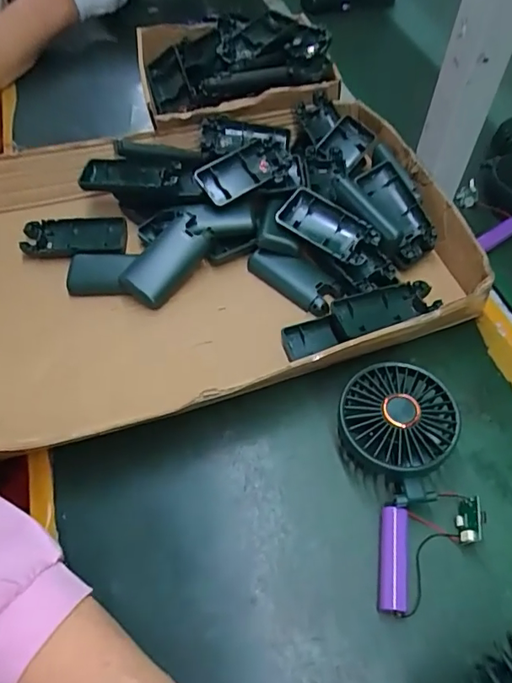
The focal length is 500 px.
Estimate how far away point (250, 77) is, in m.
0.549
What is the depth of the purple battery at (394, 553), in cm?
34.0
